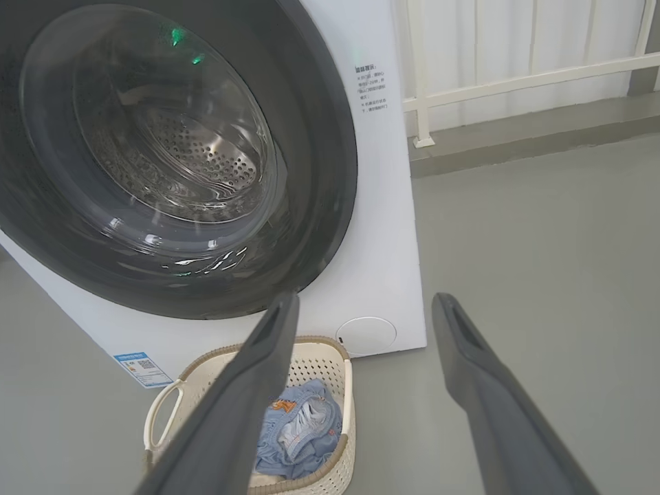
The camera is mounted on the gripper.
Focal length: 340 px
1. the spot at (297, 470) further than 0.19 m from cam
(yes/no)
yes
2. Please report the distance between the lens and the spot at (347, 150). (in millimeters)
approximately 340 mm
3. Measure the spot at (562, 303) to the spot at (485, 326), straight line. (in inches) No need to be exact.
approximately 6 in
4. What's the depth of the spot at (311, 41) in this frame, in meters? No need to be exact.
approximately 0.29 m
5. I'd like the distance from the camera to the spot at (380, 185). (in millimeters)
approximately 408 mm
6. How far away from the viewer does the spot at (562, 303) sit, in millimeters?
approximately 602 mm
